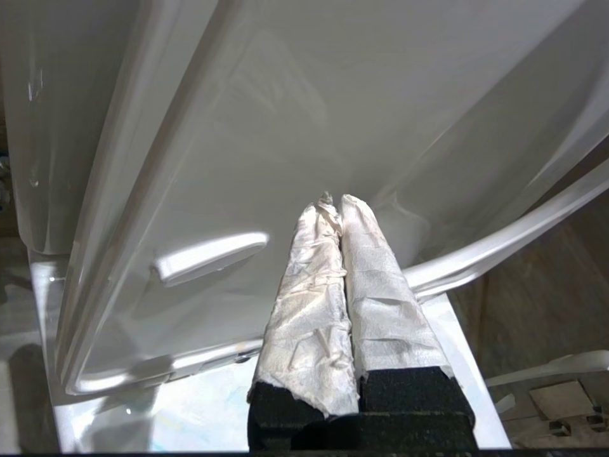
the point at (547,172) camera distance = 363mm.
the point at (30,377) camera distance = 597mm.
the point at (11,402) camera distance = 571mm.
the point at (142,74) camera distance = 122mm.
